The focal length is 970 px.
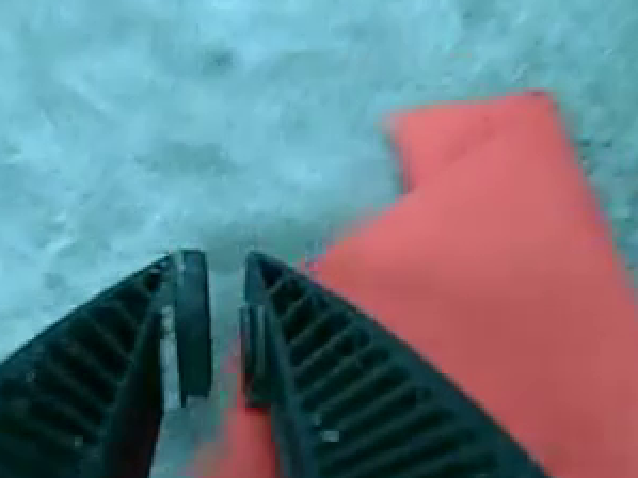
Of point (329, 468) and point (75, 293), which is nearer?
point (329, 468)

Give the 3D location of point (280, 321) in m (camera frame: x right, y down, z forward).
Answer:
(-0.005, 0.010, 0.115)

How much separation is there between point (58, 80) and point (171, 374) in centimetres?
4.1

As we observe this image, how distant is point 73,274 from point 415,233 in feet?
0.154

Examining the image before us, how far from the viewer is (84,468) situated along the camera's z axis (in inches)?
3.65

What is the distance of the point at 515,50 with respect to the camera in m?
0.138

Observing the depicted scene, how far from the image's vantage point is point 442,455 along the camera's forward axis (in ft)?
0.316

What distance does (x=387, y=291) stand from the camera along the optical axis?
134mm

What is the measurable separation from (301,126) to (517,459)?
0.182 ft

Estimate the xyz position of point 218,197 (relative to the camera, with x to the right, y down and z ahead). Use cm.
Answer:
(-1.4, -0.6, 13.2)

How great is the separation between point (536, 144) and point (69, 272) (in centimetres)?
6.7

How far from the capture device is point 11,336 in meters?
0.130

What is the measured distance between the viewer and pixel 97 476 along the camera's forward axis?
0.301 feet

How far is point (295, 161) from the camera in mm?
133

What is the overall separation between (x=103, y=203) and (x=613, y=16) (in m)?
0.077

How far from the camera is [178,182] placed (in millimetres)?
131

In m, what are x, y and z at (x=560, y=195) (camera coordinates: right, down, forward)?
(0.033, -0.006, 0.138)

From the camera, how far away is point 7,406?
9.8 cm

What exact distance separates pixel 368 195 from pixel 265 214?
0.015 m

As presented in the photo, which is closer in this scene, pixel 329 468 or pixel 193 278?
pixel 329 468

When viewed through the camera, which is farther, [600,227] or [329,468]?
[600,227]
